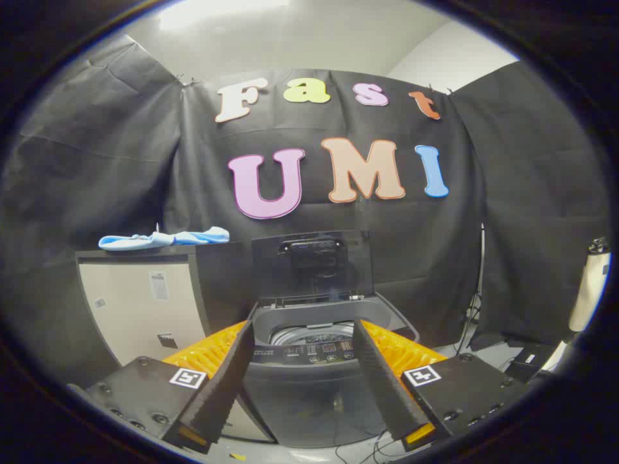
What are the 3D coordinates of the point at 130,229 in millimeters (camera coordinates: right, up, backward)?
(-688, 20, -597)

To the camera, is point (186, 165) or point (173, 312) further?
point (186, 165)

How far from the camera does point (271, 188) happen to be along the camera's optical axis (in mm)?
835

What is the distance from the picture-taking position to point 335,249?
0.624m

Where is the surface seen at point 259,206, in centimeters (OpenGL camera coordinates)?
(-19.8, 11.7, -82.0)

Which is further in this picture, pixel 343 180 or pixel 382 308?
pixel 343 180

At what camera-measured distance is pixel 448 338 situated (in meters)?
0.886

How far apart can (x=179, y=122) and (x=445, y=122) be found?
59.56 inches

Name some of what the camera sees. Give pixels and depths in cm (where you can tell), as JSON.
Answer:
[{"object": "blue clothes", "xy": [164, 238], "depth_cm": 29.6}, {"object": "washing machine", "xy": [313, 374]}, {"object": "cabinet", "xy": [138, 306], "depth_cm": 28.9}]

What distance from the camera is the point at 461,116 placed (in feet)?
2.942

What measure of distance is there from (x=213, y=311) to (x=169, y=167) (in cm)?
85.0

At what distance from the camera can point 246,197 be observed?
82.0 centimetres

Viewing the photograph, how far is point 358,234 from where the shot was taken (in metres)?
0.632

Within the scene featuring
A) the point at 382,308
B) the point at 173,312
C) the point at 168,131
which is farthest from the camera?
the point at 168,131

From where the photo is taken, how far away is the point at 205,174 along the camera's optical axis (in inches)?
32.80

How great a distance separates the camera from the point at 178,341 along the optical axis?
11.49 inches

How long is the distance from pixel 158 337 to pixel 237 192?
68.1 centimetres

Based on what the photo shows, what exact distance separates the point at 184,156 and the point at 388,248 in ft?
3.447
